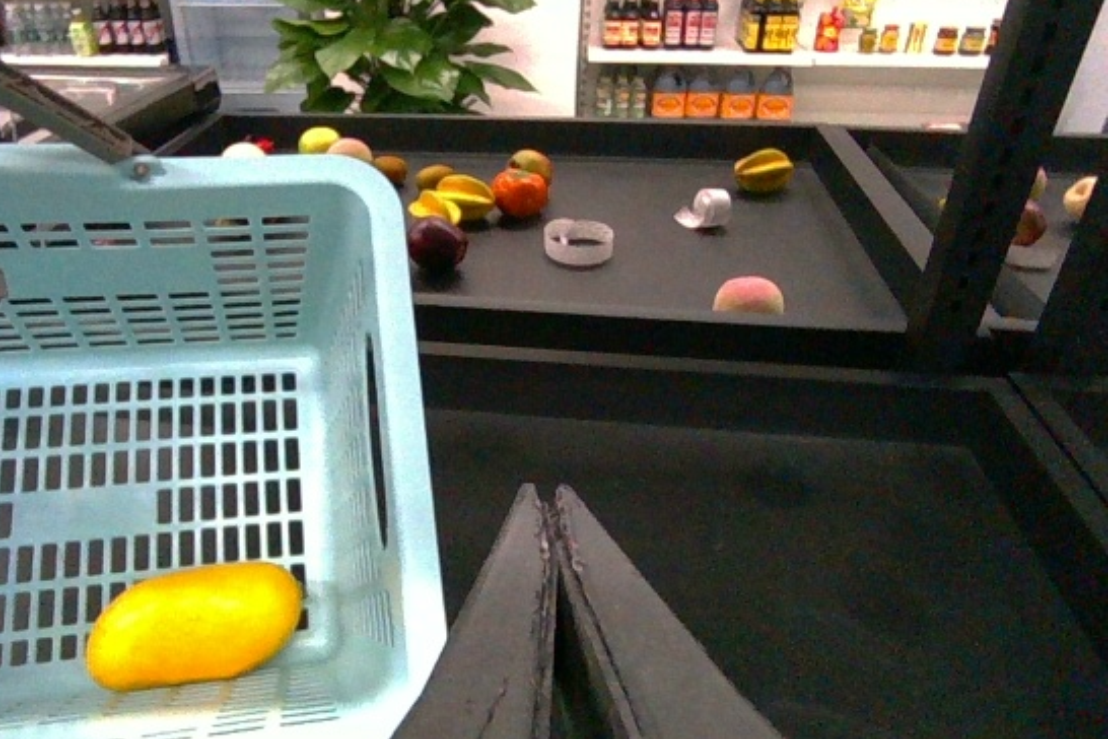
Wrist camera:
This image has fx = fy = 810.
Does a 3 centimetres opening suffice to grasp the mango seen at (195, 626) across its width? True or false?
False.
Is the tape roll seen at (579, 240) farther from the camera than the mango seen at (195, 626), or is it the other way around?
The tape roll.
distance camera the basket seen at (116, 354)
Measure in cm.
53.7 centimetres.
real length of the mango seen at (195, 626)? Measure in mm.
121 millimetres.
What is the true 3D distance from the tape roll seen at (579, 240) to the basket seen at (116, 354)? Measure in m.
0.756 metres.
